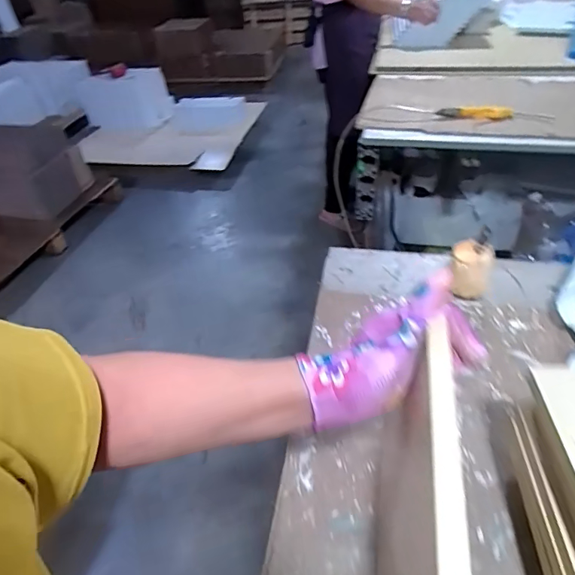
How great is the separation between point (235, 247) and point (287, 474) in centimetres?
209.9

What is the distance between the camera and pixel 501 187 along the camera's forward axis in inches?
59.41

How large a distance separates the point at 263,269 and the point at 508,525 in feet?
6.737

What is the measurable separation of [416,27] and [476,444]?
1.683m

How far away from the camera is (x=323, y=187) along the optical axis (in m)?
2.395

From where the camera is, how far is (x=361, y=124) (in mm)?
1189

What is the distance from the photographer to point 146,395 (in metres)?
0.316

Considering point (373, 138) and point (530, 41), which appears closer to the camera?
point (373, 138)

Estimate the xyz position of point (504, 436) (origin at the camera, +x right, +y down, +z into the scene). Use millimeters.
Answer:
(233, 160, 467)

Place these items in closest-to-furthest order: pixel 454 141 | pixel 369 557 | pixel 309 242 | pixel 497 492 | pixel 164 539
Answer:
pixel 369 557, pixel 497 492, pixel 454 141, pixel 164 539, pixel 309 242

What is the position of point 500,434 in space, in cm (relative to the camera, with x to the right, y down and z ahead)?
(23.0, 15.9, 46.9)

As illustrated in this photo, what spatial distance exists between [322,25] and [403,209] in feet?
3.129

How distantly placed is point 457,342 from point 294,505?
232 millimetres

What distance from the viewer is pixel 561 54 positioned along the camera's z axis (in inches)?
59.70

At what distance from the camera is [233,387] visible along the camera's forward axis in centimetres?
32.3

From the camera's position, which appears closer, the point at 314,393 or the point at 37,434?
the point at 37,434

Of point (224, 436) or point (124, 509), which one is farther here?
point (124, 509)

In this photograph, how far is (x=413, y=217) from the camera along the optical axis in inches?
64.33

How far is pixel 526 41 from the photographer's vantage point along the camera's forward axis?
1.673 m

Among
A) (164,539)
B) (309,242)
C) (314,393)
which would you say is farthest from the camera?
(309,242)

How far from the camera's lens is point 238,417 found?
31.9cm

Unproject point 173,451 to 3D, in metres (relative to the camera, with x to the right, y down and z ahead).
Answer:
(-0.084, 0.121, 0.319)

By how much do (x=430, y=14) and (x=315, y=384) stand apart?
5.667ft
